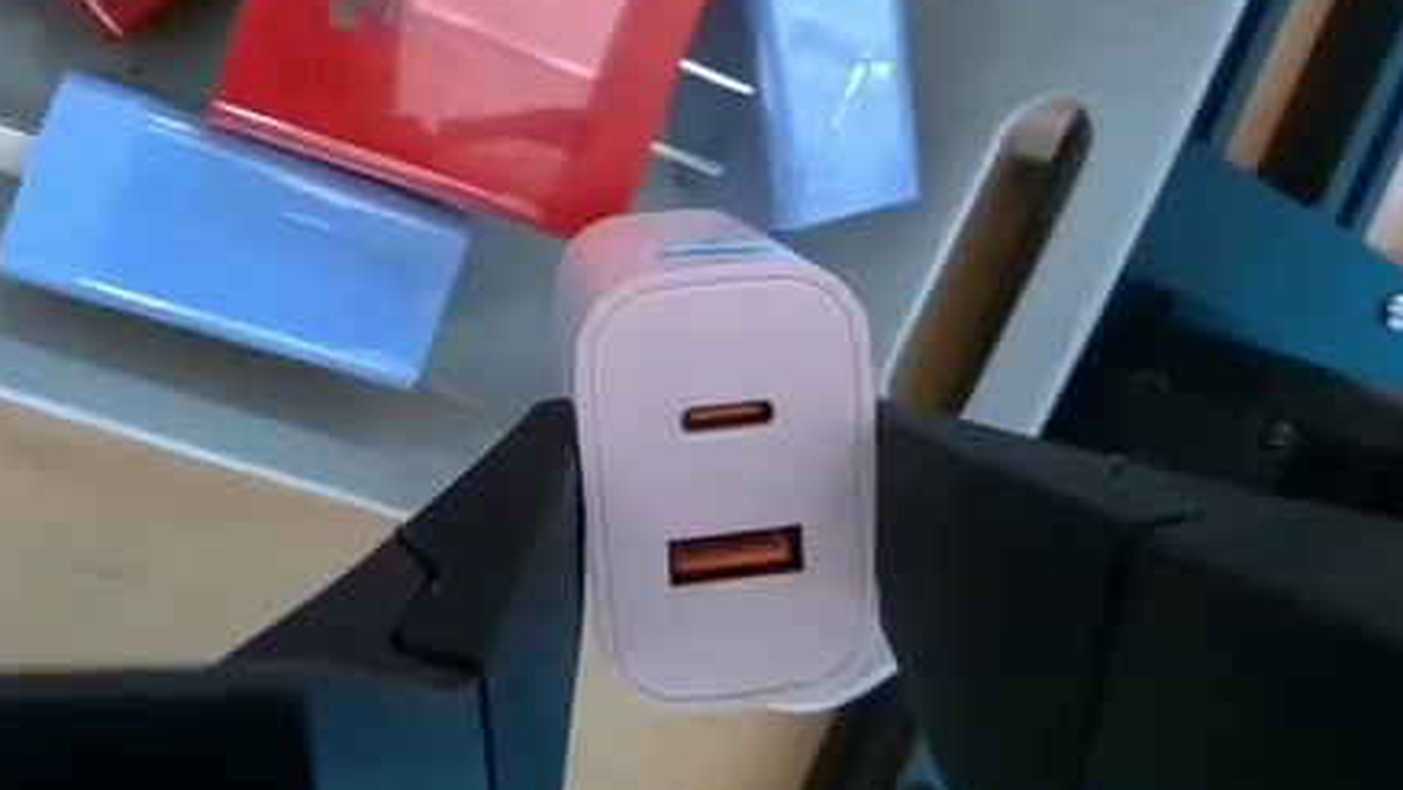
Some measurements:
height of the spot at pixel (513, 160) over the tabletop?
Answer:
About 2 inches
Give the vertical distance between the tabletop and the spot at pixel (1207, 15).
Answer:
About 3 inches
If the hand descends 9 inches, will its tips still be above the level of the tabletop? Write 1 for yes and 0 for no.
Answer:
0
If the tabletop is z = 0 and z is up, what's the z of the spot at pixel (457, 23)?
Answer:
About 2 inches
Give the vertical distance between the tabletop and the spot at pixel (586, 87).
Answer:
About 2 inches
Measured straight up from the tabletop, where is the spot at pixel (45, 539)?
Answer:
About 0 inches
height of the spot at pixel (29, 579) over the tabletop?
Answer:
About 0 inches
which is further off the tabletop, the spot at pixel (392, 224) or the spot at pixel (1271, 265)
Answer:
The spot at pixel (392, 224)
